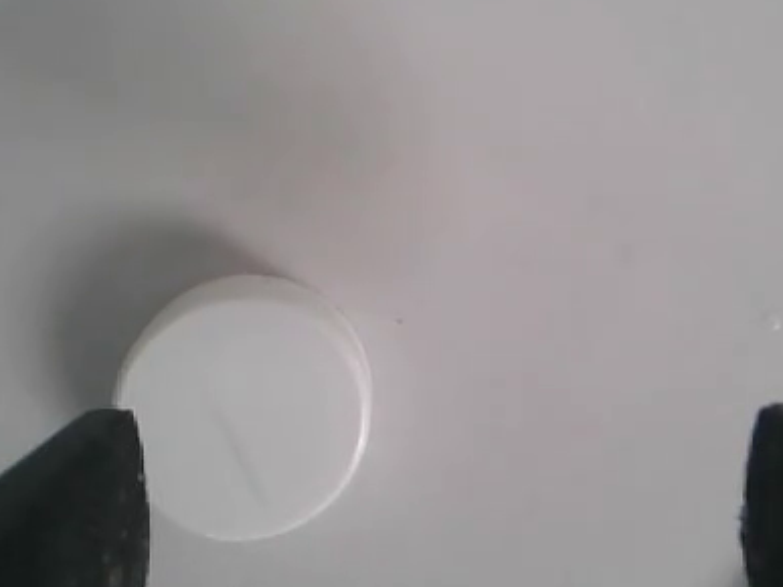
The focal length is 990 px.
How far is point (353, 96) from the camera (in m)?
0.163
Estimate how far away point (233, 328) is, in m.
0.154
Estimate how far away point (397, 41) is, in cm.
16.3
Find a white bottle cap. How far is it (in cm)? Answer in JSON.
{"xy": [245, 383], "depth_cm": 15.5}
